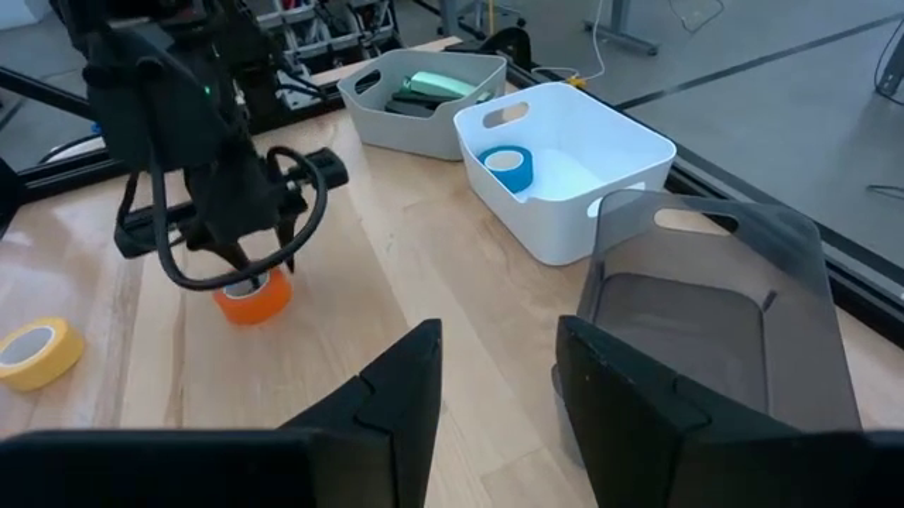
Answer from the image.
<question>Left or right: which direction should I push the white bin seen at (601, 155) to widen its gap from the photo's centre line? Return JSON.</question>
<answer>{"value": "right"}</answer>
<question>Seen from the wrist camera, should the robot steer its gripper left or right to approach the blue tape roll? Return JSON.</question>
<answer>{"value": "right"}</answer>
